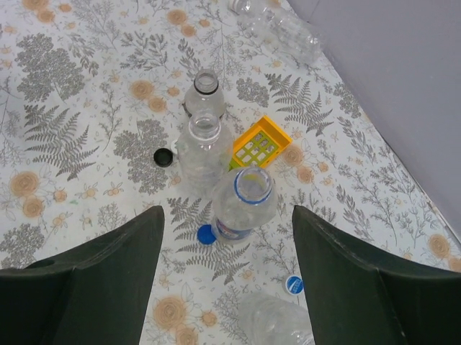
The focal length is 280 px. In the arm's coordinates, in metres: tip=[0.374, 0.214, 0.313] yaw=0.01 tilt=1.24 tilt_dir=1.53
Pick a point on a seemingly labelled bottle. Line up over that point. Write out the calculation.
Seemingly labelled bottle: at (245, 194)
Where the gripper would land: (203, 257)
Offset right in the picture ≈ 0.023 m
Offset up in the picture ≈ 0.032 m
Picture right, in the arm's axes = (cos(yaw), sin(yaw)) = (cos(0.01), sin(0.01)) = (1.000, 0.010)
Picture up, in the arm's axes = (-sin(yaw), cos(yaw)) = (-0.010, 1.000)
Move = offset right · picture right + offset up · picture up = 0.023 · (1.000, 0.010) + 0.032 · (-0.010, 1.000) = (0.023, 0.032) m
Target = tip + move = (0.374, 0.214) + (0.023, 0.032) = (0.397, 0.246) m
Length of the move = √(0.023² + 0.032²) = 0.039 m
Lined up to begin with (within 0.02 m)? 0.039 ≥ 0.02, so no
